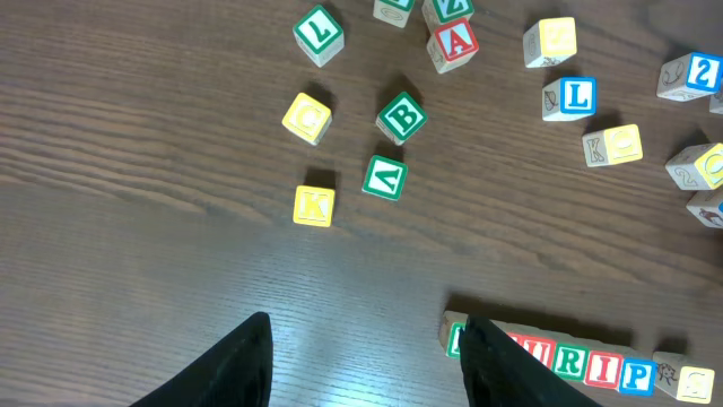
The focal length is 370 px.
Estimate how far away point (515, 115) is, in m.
0.329
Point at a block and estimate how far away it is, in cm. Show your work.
Location: (689, 80)
Edge pixels: (690, 54), (690, 100)
Apparent size = 100 - 54 = 46 px
True size: about 3.8 cm
Distance = focal length * true size / apparent size = 370 * 3.8 / 46 = 30.6 cm
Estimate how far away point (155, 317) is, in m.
0.322
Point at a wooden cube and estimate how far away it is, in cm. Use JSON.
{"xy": [550, 37], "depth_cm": 29.7}
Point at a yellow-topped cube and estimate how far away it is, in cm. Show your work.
Location: (307, 119)
Edge pixels: (291, 108), (325, 129)
Apparent size = sqrt((325 - 291)^2 + (129 - 108)^2) = 40 px
True size: about 3.2 cm
Distance = focal length * true size / apparent size = 370 * 3.2 / 40 = 29.6 cm
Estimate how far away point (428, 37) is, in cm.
32.4
